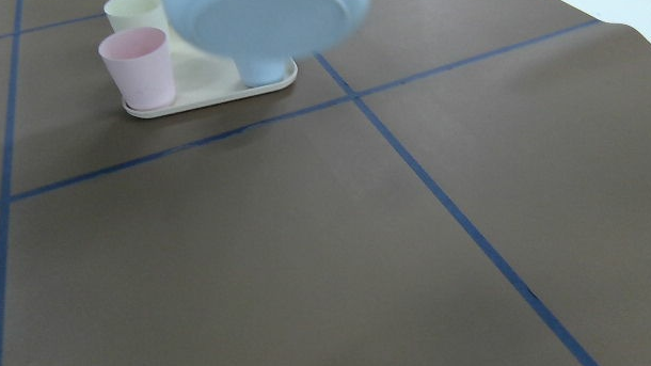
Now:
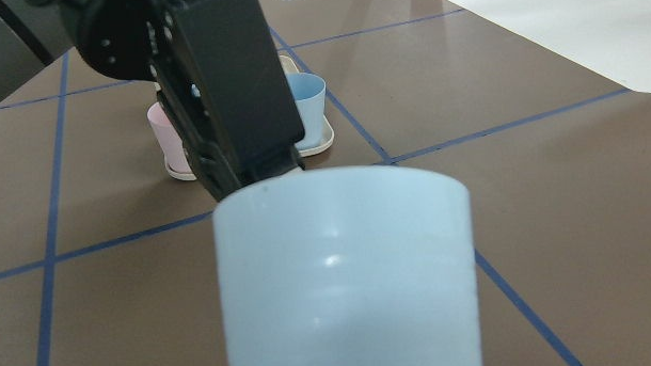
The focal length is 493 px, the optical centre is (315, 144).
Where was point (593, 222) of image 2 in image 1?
[551, 152]
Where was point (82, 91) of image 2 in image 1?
[37, 28]
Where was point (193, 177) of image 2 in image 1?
[150, 115]
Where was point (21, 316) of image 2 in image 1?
out of view
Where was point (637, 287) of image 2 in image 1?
[588, 214]
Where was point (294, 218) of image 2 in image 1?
moved
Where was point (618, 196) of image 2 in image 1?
[578, 127]
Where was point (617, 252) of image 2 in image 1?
[572, 181]
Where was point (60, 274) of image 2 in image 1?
[15, 214]
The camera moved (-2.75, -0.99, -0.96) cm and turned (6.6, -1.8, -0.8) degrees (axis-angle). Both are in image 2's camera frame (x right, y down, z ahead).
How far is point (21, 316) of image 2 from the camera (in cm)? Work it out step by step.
Match in image 1: out of view, so can't triangulate
Estimated depth ~ 46.0 cm
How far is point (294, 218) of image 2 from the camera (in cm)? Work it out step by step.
Match in image 1: it moved, so can't triangulate
Estimated depth ~ 12.7 cm
